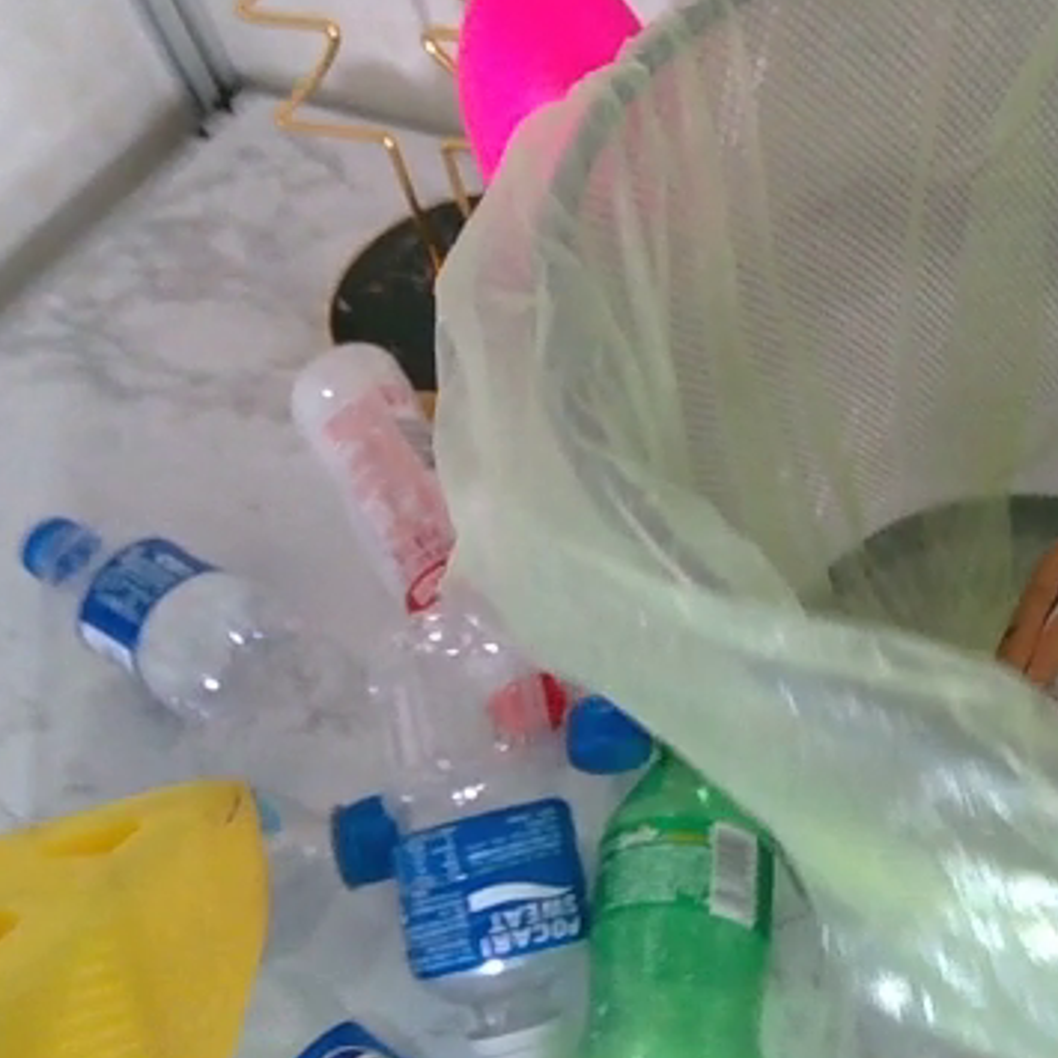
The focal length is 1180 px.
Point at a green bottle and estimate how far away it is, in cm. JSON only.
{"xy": [669, 928], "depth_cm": 37.0}
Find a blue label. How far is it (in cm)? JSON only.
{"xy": [469, 880], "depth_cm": 37.9}
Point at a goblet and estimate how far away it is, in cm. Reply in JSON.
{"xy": [520, 4], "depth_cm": 40.1}
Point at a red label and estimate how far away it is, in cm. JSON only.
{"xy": [379, 481], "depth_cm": 50.6}
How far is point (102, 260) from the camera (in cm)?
72.1
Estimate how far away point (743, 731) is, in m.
0.172
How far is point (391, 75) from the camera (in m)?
0.769
